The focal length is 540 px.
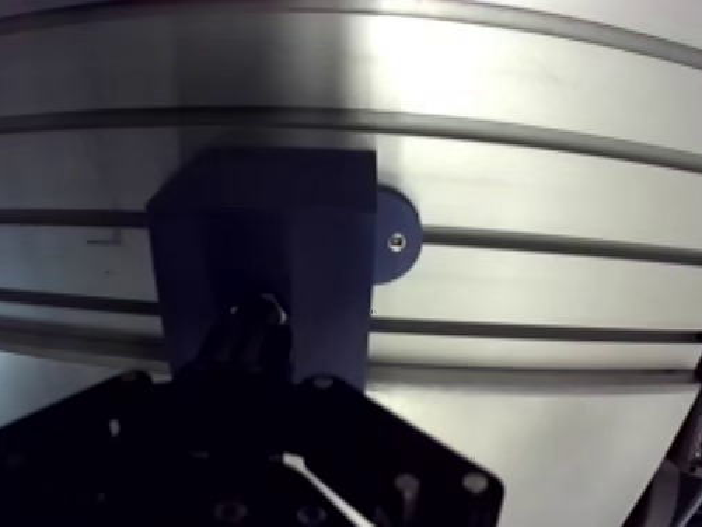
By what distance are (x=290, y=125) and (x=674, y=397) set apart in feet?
0.848

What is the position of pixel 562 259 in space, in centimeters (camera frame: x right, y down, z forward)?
(10.1, -0.2, 24.4)

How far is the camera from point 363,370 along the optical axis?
188 mm

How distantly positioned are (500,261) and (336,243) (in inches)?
4.27

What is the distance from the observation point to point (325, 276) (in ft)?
0.563

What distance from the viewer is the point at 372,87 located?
0.211m

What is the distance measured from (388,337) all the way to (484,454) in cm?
9.8

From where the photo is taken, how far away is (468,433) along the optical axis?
0.285 m

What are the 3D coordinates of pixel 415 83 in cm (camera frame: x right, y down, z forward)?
(2.6, -7.3, 20.9)

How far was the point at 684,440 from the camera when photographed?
0.287 m

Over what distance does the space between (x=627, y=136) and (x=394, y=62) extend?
0.109m

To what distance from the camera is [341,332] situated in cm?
18.1

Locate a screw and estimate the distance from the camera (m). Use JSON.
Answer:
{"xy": [394, 241], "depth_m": 0.233}

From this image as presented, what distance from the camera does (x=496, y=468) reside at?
0.981ft

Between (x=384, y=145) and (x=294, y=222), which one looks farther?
(x=384, y=145)

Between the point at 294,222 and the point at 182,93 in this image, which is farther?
the point at 182,93

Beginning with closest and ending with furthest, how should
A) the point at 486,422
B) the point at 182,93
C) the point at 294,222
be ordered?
the point at 294,222
the point at 182,93
the point at 486,422

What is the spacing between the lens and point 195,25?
0.200 m
